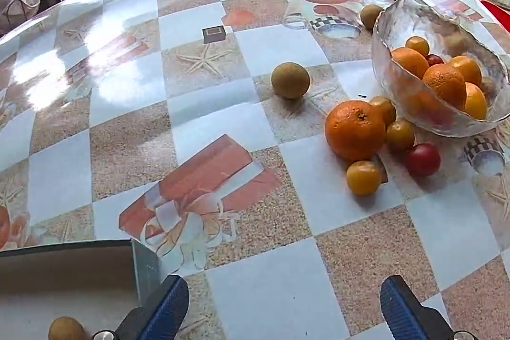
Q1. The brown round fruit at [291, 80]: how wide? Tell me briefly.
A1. 28 millimeters wide.

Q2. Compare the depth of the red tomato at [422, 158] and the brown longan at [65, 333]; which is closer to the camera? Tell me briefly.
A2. That's the brown longan.

